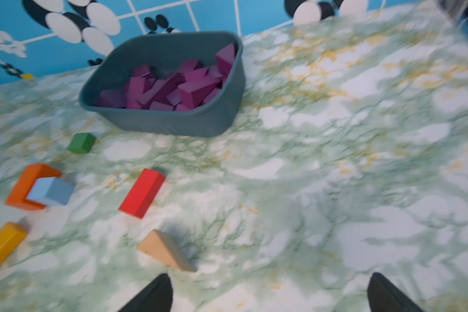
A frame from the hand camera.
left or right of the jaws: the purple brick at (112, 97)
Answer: Left, that's it.
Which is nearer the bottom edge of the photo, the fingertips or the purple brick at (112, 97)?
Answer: The fingertips are closer to the bottom edge than the purple brick at (112, 97).
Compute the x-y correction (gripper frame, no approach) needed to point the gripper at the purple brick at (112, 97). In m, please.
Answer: The gripper should go 0.236 meters to the left and 0.040 meters up.
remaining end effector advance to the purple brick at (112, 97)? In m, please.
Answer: Looks like 0.259 meters.
